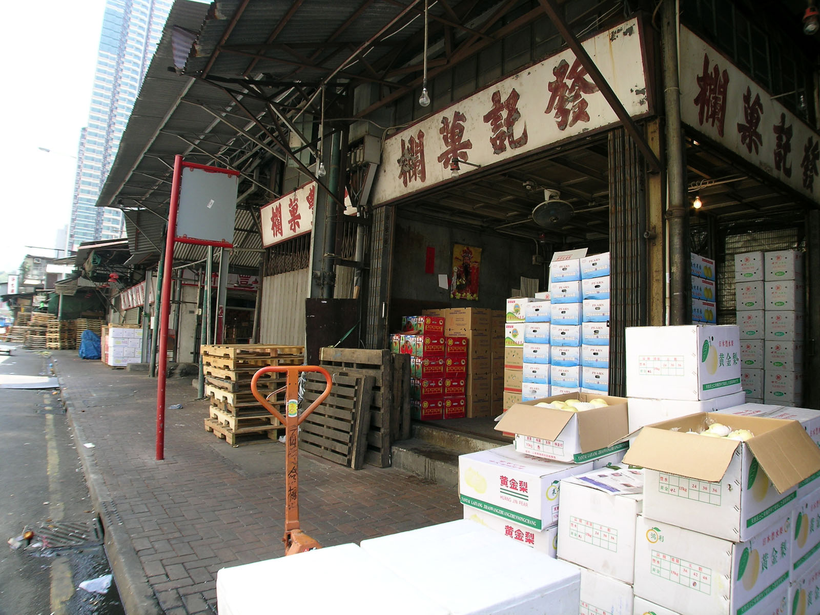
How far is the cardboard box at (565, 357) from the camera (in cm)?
543.8
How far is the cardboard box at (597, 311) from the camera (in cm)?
514.8
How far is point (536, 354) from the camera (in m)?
5.766
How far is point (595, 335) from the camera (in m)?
5.133
